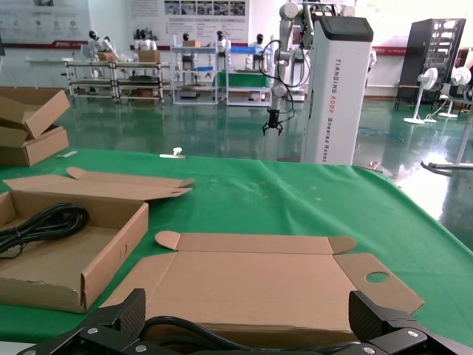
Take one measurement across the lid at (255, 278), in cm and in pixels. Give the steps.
Actual span: about 34.3 cm
Opposite edges: (130, 271), (409, 288)
Apparent span = sqrt((409 - 130)^2 + (288 - 271)^2) = 280 px
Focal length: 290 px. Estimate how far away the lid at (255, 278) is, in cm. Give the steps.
Distance from the camera = focal length * actual span / apparent span = 290 * 34.3 / 280 = 35.5 cm
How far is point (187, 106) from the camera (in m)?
5.068
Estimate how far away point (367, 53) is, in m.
1.425
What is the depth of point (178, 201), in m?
0.567
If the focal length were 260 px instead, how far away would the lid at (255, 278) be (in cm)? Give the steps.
Distance from the camera = focal length * actual span / apparent span = 260 * 34.3 / 280 = 31.9 cm
